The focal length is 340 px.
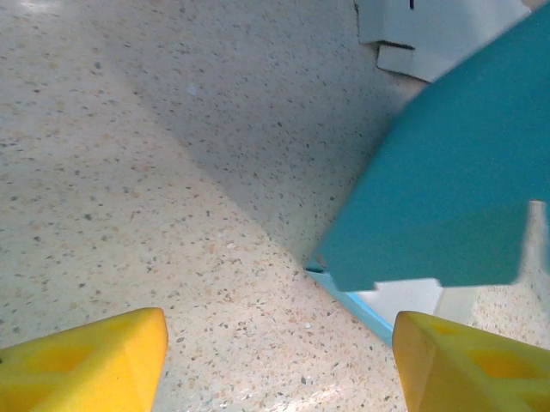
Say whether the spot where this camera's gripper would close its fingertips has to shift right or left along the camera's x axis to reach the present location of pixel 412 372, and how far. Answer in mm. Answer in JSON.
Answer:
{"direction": "right", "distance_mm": 33}

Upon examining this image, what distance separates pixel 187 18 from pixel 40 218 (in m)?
0.184

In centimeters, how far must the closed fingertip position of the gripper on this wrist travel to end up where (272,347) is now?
14.5

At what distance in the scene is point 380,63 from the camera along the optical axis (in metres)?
0.341

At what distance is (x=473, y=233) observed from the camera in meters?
0.127

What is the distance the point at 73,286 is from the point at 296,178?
0.547ft

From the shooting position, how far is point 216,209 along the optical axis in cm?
23.4

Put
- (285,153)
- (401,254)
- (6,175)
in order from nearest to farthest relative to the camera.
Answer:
(401,254) < (6,175) < (285,153)

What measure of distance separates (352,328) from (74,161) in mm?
224

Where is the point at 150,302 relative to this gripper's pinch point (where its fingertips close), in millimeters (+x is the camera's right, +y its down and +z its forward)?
(-76, 25, 109)

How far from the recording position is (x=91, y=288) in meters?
0.191

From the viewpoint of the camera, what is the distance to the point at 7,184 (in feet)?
0.613

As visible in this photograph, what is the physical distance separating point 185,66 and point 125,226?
12.9cm

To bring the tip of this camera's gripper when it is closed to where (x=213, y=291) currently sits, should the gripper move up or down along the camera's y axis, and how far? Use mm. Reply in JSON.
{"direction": "down", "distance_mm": 22}

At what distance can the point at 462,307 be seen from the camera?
304 millimetres

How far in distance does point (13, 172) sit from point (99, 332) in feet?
0.545

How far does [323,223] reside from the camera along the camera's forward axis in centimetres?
26.7

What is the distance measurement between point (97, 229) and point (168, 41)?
15.0 centimetres

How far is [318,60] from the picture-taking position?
0.309 meters

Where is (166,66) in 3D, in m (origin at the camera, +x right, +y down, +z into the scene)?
(-0.080, -0.103, 0.245)

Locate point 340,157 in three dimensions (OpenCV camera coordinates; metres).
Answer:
(0.057, -0.042, 0.291)

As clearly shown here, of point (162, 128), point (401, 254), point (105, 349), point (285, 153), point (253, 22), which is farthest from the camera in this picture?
point (253, 22)

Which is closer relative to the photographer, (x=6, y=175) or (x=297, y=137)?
(x=6, y=175)

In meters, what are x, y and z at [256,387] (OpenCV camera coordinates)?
(-0.012, 0.117, 0.214)

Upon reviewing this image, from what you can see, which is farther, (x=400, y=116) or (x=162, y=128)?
(x=400, y=116)

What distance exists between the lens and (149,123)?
0.230 meters

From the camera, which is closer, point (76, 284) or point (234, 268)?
point (76, 284)
